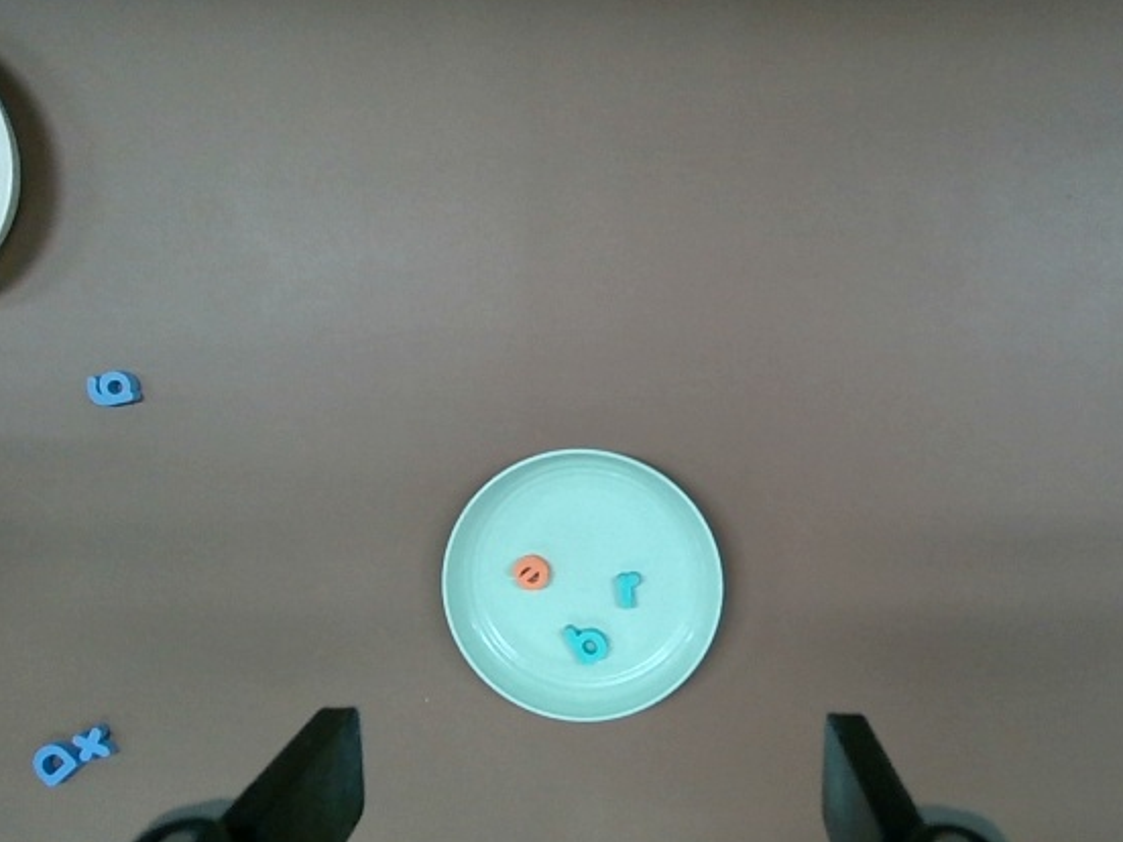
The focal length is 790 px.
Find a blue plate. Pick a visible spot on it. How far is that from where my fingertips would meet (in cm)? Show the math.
Where the fingertips would meet: pixel (600, 731), depth ≈ 16.4 cm
Blue plate: pixel (595, 645), depth ≈ 57.3 cm
Ahead = object depth − fingertip depth = 57.3 − 16.4 = 40.9 cm
Right of the fingertips ≈ -3.1 cm
Down from the fingertips ≈ 8.7 cm
Total distance = √(ahead² + right² + down²) = √(40.9² + (-3.1)² + 8.7²) = 41.9 cm
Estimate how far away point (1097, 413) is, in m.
0.55
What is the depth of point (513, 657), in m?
0.58
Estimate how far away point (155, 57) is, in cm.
54.8
